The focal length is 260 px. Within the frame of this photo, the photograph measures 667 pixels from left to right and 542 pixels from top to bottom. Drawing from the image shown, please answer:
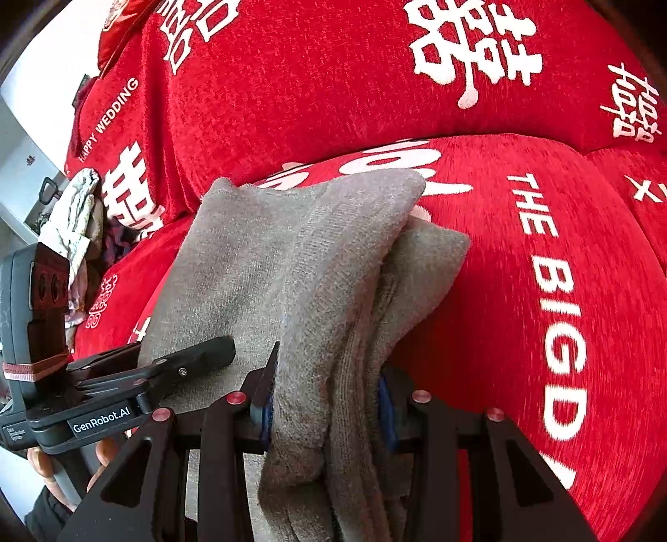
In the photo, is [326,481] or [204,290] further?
[204,290]

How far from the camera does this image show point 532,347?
11.3 centimetres

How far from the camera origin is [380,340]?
4.05 inches

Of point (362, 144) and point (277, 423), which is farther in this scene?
point (362, 144)

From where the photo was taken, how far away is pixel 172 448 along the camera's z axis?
0.056 m

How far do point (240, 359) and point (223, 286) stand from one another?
0.056 m

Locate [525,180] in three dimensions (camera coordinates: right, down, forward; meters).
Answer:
(0.202, -0.106, 0.188)

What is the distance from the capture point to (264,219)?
20.9cm

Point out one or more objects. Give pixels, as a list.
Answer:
- grey garment (292, 270)

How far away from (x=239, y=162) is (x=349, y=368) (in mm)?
433

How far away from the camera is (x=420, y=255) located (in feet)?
0.384

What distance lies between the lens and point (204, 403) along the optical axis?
125mm

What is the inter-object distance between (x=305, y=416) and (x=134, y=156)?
0.717 meters

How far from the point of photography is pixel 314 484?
0.247 feet

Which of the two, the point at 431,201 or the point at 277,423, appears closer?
the point at 277,423

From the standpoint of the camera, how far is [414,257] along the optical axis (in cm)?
11.7

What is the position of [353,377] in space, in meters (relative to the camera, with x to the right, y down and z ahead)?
(0.009, 0.034, 0.089)

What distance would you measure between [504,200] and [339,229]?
176 mm
